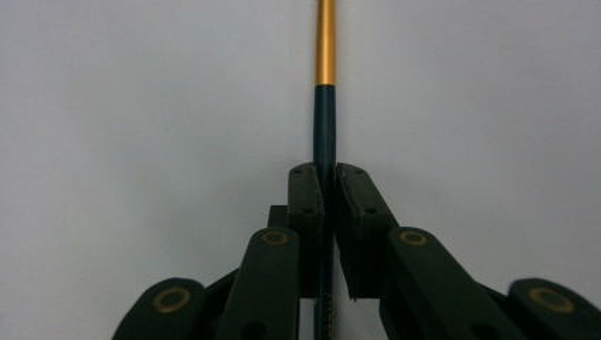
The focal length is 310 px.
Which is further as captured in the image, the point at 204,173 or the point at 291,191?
the point at 204,173

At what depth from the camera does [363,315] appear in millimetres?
105

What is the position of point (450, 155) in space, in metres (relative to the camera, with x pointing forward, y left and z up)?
(0.109, -0.053, 0.005)

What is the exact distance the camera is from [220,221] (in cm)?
11.2

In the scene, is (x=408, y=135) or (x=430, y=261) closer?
(x=430, y=261)

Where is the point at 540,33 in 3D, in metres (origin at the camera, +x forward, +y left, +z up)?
(0.111, -0.087, 0.050)

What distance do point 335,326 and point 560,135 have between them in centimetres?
10.2

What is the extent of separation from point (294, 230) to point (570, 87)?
0.371 ft

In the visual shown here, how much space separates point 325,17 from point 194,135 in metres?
0.065

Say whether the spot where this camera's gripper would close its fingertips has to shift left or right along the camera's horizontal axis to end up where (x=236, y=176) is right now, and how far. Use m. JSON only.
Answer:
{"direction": "left", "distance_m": 0.032}

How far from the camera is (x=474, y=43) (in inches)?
4.41

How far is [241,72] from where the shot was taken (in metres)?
0.116

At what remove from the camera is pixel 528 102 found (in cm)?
10.9

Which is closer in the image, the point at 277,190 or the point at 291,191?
the point at 291,191

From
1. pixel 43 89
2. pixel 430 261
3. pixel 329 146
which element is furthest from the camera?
pixel 43 89

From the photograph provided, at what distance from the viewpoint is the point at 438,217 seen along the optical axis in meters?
0.107

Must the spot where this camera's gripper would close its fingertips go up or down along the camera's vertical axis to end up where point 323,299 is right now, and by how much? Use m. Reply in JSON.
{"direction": "down", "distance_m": 0.032}

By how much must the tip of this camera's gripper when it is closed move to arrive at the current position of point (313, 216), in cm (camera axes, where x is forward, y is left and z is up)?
(-4.3, 0.6, -0.4)

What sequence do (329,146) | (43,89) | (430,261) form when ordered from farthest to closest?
1. (43,89)
2. (329,146)
3. (430,261)

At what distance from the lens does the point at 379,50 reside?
0.374 ft

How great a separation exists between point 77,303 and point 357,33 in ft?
0.472

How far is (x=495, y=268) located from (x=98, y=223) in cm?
14.3

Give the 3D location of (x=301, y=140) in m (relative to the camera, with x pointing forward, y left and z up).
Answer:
(0.113, 0.000, 0.010)

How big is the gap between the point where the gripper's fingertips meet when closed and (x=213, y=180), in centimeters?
4.1

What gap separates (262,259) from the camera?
0.198 feet

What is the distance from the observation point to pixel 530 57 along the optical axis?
11.0 centimetres

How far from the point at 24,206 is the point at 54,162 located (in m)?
0.020
